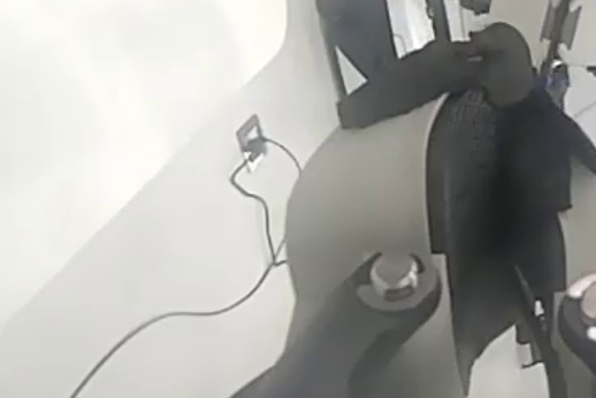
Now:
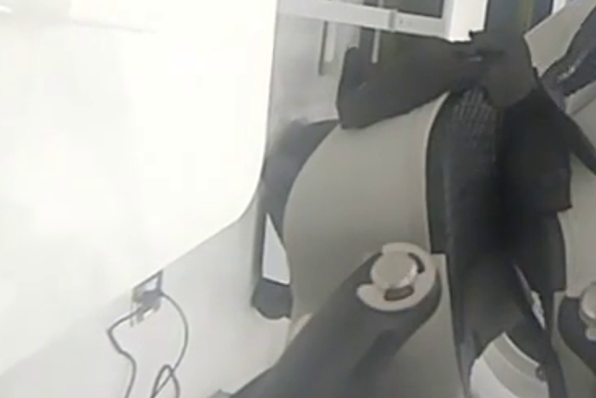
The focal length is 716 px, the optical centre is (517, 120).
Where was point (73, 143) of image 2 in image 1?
[78, 12]
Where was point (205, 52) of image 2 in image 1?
out of view
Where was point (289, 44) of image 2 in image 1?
out of view
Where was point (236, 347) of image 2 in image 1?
hidden
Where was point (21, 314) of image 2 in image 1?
[97, 172]
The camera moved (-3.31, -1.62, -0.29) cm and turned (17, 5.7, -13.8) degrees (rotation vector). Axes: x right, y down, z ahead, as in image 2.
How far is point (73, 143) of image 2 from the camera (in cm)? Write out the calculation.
Same point in image 1: (78, 12)
Lens distortion: small
Corrected for the turn = (78, 12) rotated by (-17, -5.7, 13.8) degrees = (1, 108)
Disparity in x = 1 − 73 = -72 px
Pixels from centre = 1 − 517 = -516 px
Depth = (focal length × move right − pixels from centre × move ahead) / disparity = (716 × (-3.31) − (-516) × (-0.29)) / (-72) = (-2369.96 − 149.64) / (-72) = -2519.6 / (-72) = 35.0 cm
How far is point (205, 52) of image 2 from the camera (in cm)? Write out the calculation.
Same point in image 1: out of view, so can't triangulate
Depth ≈ 47.2 cm
